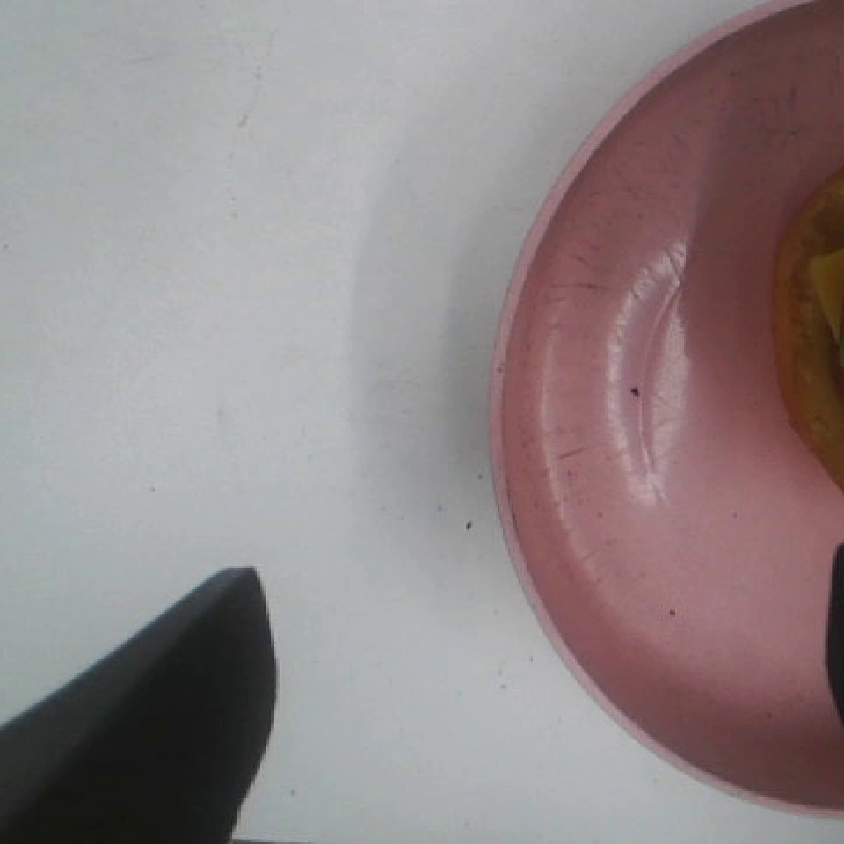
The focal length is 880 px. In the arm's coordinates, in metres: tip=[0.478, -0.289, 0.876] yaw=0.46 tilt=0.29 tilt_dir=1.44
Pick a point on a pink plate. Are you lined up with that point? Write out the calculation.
Pink plate: pixel (656, 442)
Going straight down, the gripper lands at: (455, 457)
Error right in the image ~ 0.053 m
Error up in the image ~ 0.003 m
Image right, in the arm's axes = (cos(yaw), sin(yaw)) = (cos(0.46), sin(0.46)) = (0.896, 0.444)
Image up, in the arm's axes = (-sin(yaw), cos(yaw)) = (-0.444, 0.896)
Move = error right * image right + error up * image up = 0.053 * (0.896, 0.444) + 0.003 * (-0.444, 0.896) = (0.046, 0.026) m
Goal = tip + move = (0.478, -0.289) + (0.046, 0.026) = (0.524, -0.263) m
Length of the move = sqrt(0.046**2 + 0.026**2) = 0.053 m
Lined up (within 0.02 m)? 0.053 >= 0.02, so no
